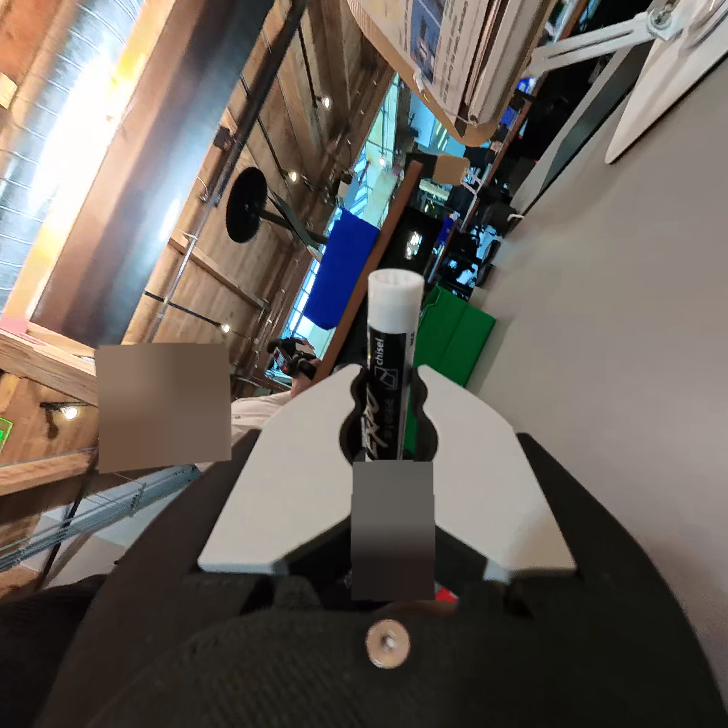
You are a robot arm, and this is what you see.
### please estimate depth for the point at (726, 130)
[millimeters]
203

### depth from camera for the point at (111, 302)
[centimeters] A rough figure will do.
250

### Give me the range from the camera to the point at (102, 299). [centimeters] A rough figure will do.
250

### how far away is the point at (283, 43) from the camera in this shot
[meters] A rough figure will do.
3.93

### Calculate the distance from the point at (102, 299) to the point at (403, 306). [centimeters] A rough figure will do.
291

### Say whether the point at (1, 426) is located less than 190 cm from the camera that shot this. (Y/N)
N.

